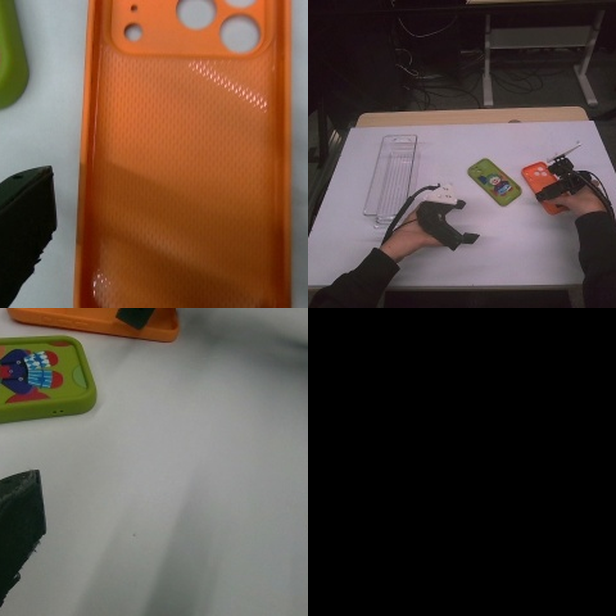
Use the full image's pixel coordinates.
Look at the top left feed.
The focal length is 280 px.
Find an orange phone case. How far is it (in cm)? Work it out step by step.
Position in the image: (182, 167)
Endpoints: (81, 153), (289, 153)
Size in pixels = 289 − 81 = 208 px
Real size ≈ 7.7 cm
Depth = focal length × real size / size in pixels = 280 × 7.7 / 208 = 10.4 cm
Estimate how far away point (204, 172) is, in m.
0.10
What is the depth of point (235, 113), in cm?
10.7
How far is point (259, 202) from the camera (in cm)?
10.3
